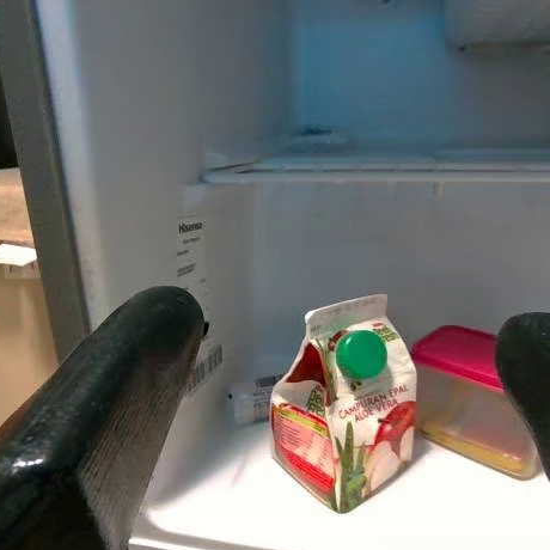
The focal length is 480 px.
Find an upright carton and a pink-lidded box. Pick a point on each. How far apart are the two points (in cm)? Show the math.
Upright carton: at (344, 401), depth ~ 27.7 cm
Pink-lidded box: at (484, 398), depth ~ 29.8 cm
Gap across the image ~ 8.9 cm
Depth gap = 29.8 - 27.7 = 2.1 cm
Total distance = sqrt(gap across the image**2 + depth gap**2) = sqrt(8.9**2 + 2.1**2) = 9.1 cm
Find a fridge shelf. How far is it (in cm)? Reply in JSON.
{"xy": [431, 526], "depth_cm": 27.0}
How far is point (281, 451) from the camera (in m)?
0.312
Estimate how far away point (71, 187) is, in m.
0.223
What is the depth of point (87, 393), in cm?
6.5
